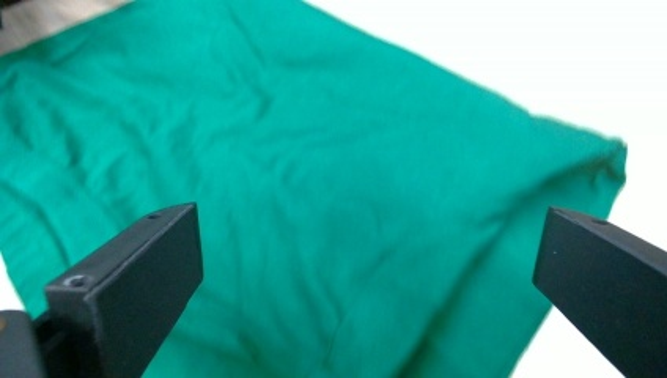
Which is closer to the camera if you compare the spot at 255,303 and the spot at 110,232? The spot at 255,303.
Which is closer to the camera if you compare the spot at 250,355 and the spot at 214,155? The spot at 250,355.
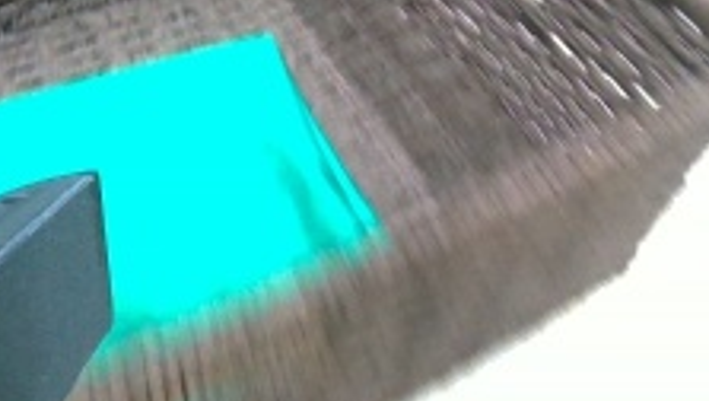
Which is closer to the camera if you compare the spot at 583,170 and the spot at 281,93? The spot at 583,170.
Which is closer to the camera if you compare the spot at 141,278 and the spot at 561,189? The spot at 561,189.
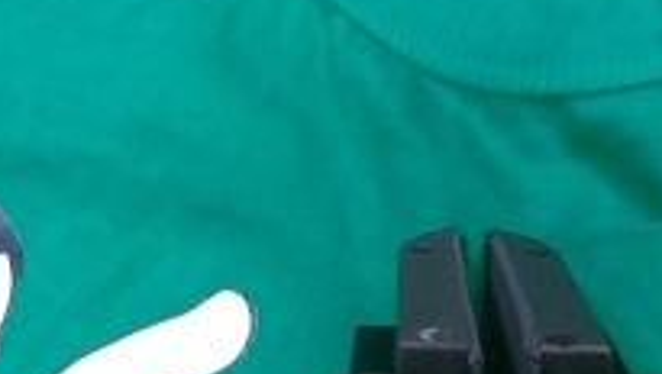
Which is closer to the camera if you compare the spot at 621,166 and the spot at 321,156? The spot at 621,166.
Which is closer to the camera if you compare the spot at 398,153 and the spot at 427,349? The spot at 427,349.
